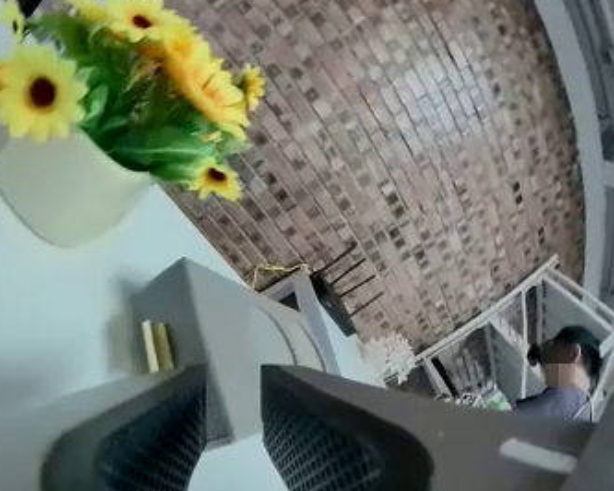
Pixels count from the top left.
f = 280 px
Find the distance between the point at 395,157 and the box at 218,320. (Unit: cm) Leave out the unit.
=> 107
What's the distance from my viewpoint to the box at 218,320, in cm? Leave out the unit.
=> 17
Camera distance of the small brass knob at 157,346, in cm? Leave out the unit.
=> 14
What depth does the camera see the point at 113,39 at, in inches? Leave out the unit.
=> 4
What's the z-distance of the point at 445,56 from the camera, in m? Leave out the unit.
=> 0.95
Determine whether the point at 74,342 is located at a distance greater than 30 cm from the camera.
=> no
